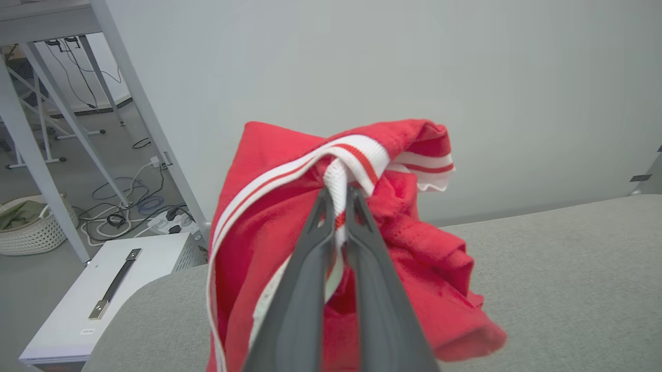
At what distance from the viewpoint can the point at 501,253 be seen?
0.373 meters

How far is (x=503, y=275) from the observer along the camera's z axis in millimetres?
340

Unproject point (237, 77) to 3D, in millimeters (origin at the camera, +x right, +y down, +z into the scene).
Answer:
(-164, -180, 445)

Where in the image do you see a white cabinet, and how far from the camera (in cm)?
[93,305], 56.1 cm

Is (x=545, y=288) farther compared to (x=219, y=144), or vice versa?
(x=219, y=144)

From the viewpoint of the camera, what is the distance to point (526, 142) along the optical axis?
0.545m

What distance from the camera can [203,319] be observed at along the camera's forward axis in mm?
325

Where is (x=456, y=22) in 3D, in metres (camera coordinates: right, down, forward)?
(0.209, -0.256, 0.407)

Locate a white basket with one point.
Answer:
(31,233)

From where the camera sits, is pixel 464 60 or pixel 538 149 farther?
pixel 538 149

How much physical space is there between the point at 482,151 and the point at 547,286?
1.028ft

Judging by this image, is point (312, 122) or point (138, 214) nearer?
point (312, 122)

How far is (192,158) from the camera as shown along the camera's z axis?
1.772 ft

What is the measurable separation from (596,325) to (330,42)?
0.526 metres

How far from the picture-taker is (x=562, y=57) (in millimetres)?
441

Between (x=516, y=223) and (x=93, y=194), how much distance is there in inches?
66.90

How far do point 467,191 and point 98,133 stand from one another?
2501 millimetres

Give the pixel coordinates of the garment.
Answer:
(413, 248)

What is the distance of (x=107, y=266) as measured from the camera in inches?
25.60

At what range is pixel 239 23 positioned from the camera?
39.5 centimetres
